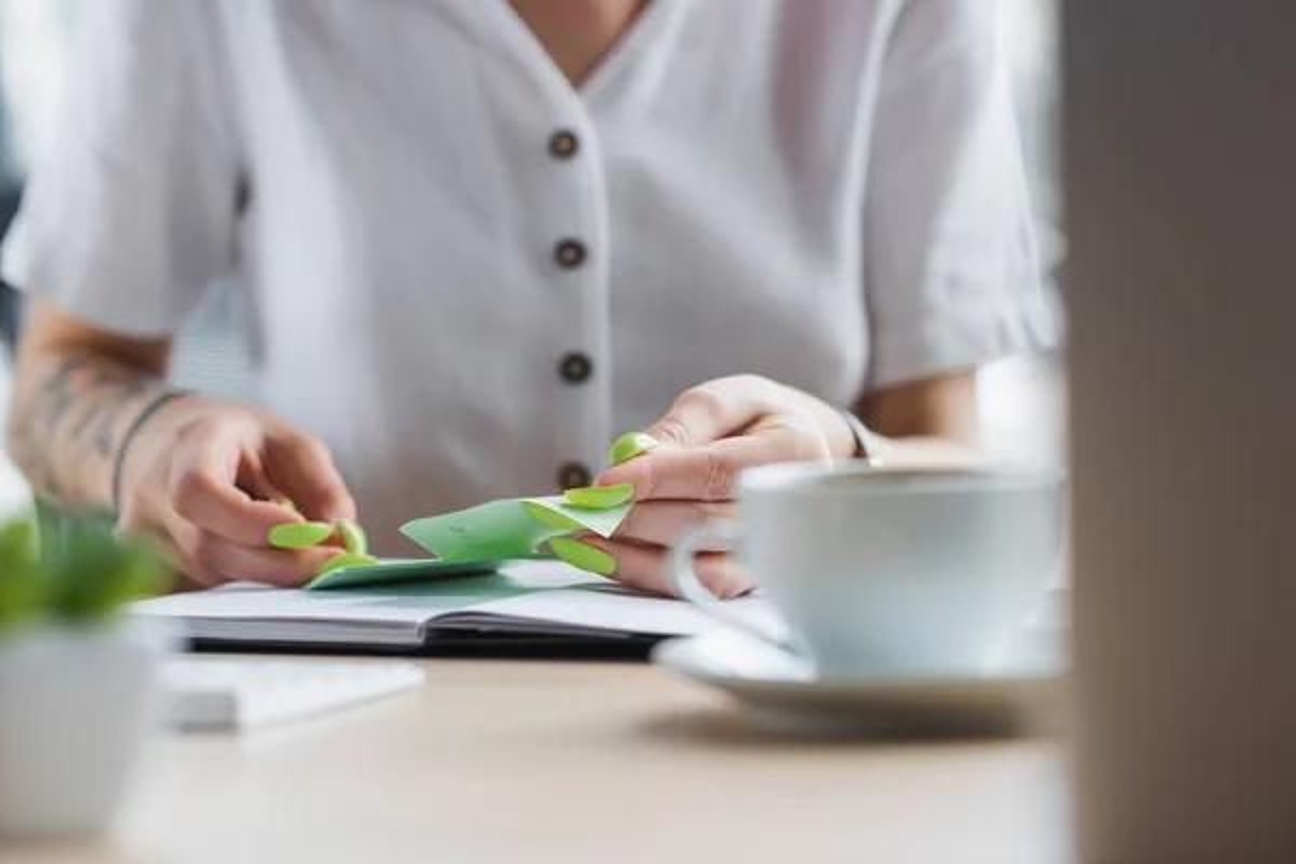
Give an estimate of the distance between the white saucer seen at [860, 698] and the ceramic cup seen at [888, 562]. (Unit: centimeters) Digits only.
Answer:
4.8
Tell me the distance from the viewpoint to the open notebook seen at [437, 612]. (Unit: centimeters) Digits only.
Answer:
109.6
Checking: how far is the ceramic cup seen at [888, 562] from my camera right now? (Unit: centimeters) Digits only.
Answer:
90.8
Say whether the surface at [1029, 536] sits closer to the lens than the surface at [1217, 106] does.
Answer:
No
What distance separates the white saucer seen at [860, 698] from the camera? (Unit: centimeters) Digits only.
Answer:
88.8
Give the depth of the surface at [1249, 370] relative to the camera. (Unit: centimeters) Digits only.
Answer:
71.2
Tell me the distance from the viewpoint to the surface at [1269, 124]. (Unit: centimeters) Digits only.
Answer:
70.9
